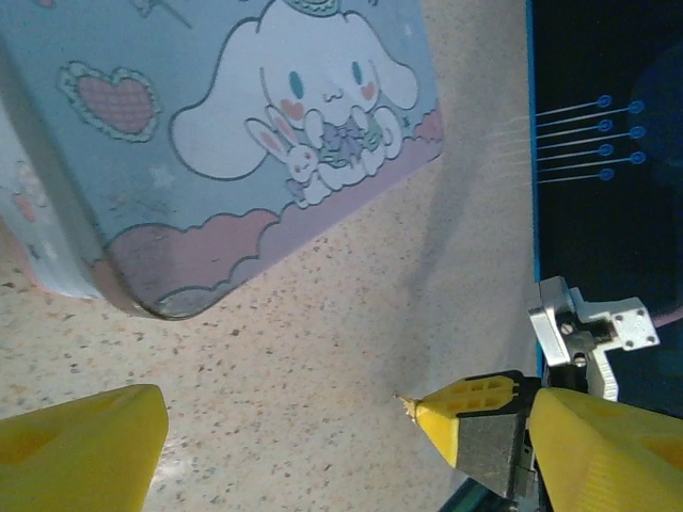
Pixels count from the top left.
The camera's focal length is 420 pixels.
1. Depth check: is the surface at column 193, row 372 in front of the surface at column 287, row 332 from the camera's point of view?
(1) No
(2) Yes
2
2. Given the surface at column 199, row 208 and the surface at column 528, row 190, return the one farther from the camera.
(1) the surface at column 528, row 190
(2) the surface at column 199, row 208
1
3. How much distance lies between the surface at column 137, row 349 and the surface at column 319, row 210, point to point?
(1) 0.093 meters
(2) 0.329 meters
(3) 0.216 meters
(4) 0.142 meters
1
